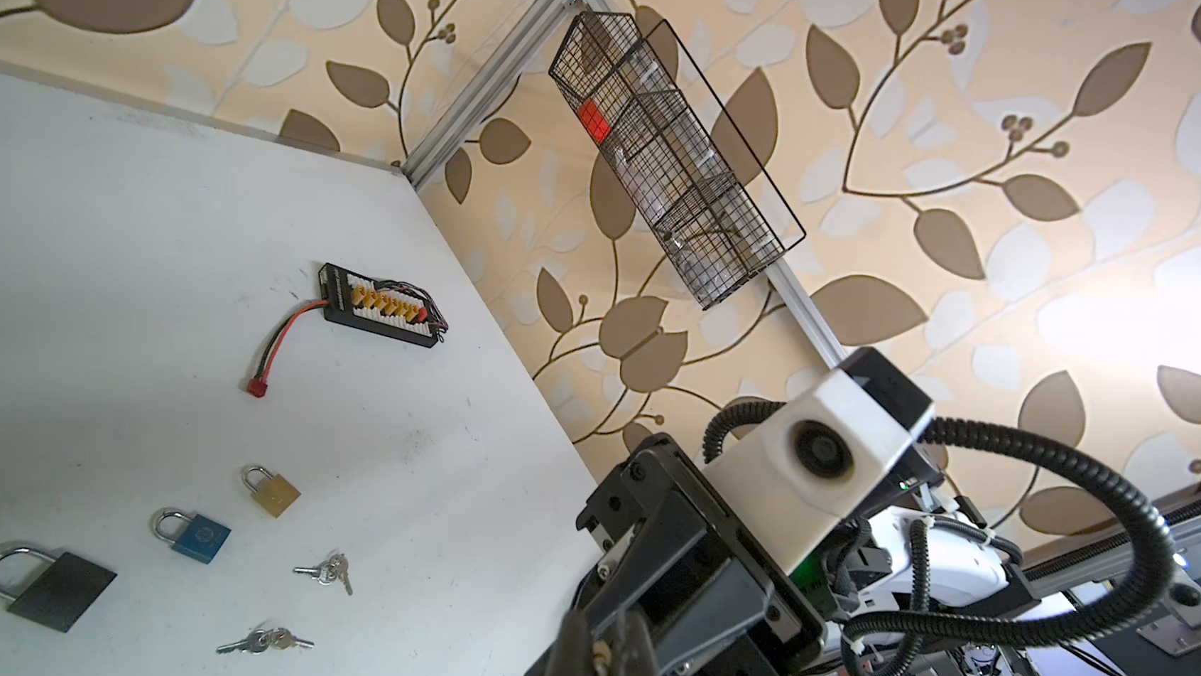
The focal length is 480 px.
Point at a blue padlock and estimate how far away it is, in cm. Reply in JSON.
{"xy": [202, 536], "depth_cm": 32.9}
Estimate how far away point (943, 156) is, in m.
0.614
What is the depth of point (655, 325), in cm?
78.2
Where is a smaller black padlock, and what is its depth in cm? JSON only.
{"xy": [60, 595], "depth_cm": 26.6}
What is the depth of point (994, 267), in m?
0.614
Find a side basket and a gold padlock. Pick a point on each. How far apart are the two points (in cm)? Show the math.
Side basket: at (718, 239), depth ~ 67.2 cm
Gold padlock: at (273, 494), depth ~ 37.9 cm
Gap across the image ~ 50.1 cm
Depth gap = 67.2 - 37.9 = 29.3 cm
Distance = sqrt(gap across the image**2 + depth gap**2) = sqrt(50.1**2 + 29.3**2) = 58.0 cm
